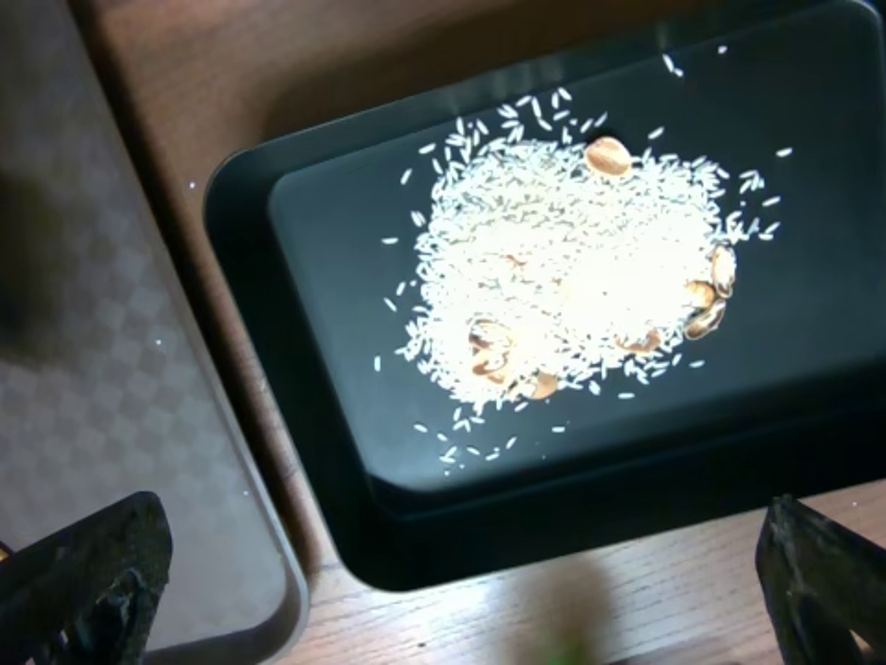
The approach-axis offset between the TCP and the black tray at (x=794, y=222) is 166 millimeters.
Centering the tool tip on the black tray calls for a sideways translation of 136 millimeters right.
Going by the hand-eye camera, the hand must shift toward the black tray up.
